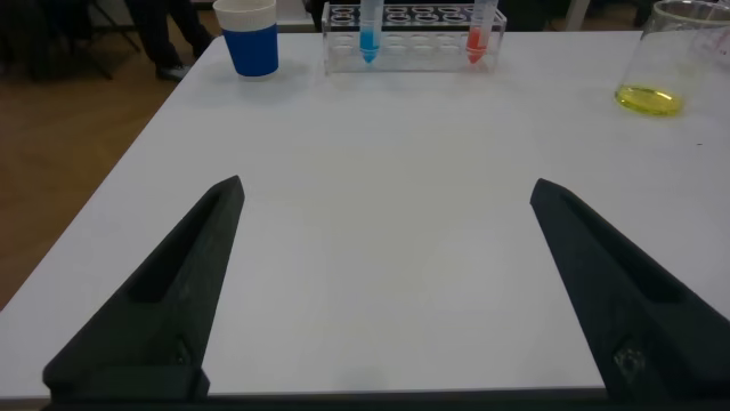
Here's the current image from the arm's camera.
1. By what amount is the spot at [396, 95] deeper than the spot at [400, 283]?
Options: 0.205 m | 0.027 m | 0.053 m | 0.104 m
0.205 m
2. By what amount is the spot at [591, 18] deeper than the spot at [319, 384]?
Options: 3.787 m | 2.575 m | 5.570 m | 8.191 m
2.575 m
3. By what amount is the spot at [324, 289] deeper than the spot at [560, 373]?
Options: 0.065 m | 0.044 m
0.044 m
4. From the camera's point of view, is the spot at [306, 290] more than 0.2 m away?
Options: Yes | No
Yes
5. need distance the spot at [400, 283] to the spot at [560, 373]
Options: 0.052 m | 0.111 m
0.111 m
